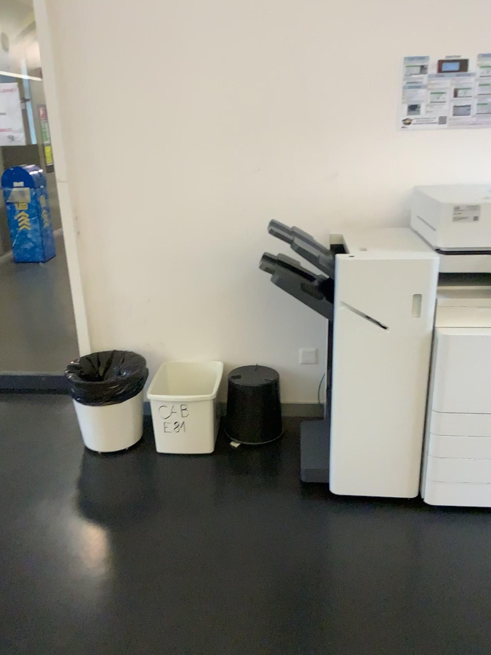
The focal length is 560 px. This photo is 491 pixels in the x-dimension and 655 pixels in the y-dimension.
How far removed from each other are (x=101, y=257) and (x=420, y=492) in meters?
1.79

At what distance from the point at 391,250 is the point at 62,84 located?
162cm

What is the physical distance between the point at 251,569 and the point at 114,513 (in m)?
0.62

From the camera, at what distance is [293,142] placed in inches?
98.1

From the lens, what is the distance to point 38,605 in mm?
1821

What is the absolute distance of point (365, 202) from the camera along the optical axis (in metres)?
2.57

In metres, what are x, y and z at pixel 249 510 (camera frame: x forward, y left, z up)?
(2.23, -0.02, -0.72)

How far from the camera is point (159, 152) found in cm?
255

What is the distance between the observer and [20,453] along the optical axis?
2.67 metres

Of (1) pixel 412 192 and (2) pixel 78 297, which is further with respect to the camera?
(2) pixel 78 297

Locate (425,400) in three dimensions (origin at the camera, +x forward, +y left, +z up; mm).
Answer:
(2093, -670, -270)

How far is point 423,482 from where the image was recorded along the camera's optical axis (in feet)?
7.23

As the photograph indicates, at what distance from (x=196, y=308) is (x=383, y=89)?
1.31 meters

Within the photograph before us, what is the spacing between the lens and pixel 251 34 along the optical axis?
2.35m

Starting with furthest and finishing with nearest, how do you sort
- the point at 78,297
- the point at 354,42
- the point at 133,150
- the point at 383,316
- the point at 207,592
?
the point at 78,297 > the point at 133,150 > the point at 354,42 > the point at 383,316 > the point at 207,592

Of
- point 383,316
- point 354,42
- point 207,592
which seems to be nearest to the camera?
point 207,592

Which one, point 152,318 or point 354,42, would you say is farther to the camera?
point 152,318

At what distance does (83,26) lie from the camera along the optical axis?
2.38m

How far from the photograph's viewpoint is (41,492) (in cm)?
238

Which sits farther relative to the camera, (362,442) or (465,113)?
(465,113)

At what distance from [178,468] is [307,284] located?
3.43 feet

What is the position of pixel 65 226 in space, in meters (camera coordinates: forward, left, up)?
(2.67, 0.86, 0.48)

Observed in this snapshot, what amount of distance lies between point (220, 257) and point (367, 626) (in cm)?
166
